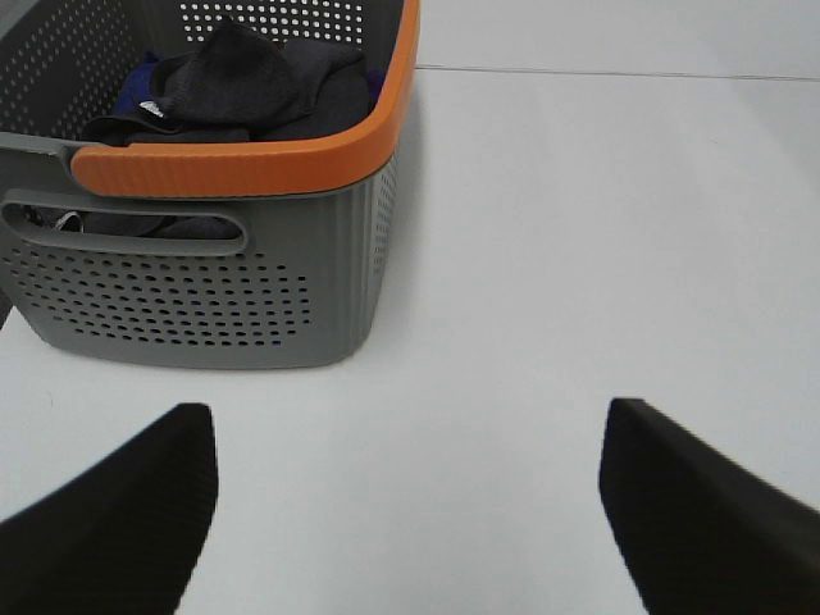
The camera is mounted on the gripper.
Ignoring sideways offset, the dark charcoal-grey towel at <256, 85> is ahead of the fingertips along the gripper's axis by 36 cm.
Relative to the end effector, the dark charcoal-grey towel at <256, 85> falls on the left.
